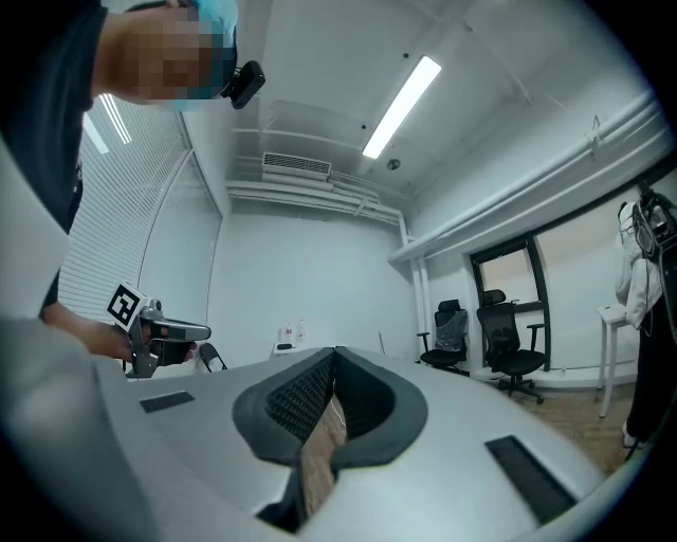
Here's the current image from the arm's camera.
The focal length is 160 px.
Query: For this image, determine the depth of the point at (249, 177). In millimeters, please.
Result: ~2182 millimeters
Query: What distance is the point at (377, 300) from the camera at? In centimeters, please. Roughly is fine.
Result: ~272 centimeters
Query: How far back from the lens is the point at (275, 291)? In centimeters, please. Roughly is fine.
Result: ~221 centimeters
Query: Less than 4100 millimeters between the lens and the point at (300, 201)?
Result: Yes
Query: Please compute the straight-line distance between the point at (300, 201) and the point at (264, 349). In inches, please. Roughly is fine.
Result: ~88 inches
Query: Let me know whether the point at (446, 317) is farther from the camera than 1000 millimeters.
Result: Yes
